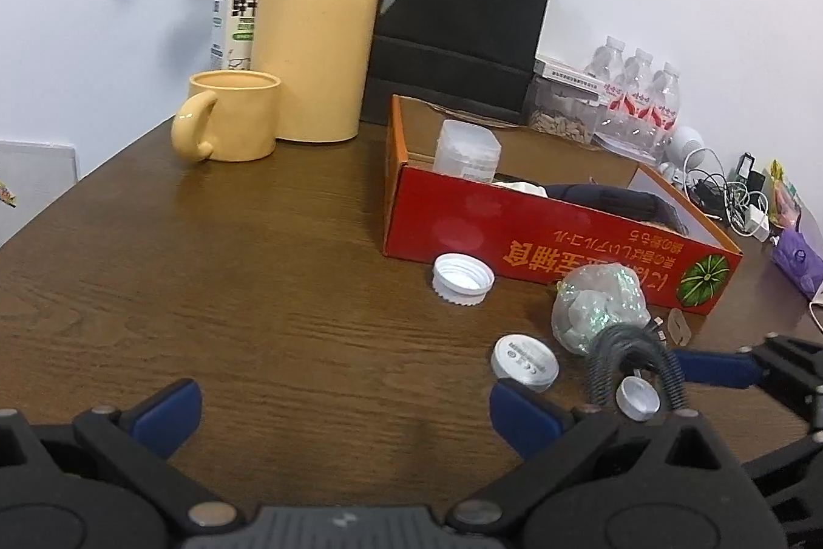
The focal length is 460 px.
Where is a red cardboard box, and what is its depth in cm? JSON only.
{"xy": [531, 242], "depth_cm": 30.1}
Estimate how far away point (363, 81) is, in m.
0.504
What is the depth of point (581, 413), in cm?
9.7
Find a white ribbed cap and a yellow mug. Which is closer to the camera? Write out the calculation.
White ribbed cap: pixel (463, 277), depth ≈ 28.5 cm
Yellow mug: pixel (229, 116), depth ≈ 40.0 cm
Depths: 28.5 < 40.0
Closer: white ribbed cap
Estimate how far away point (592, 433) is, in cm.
8.1
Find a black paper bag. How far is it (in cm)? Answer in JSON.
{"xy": [460, 17], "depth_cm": 53.4}
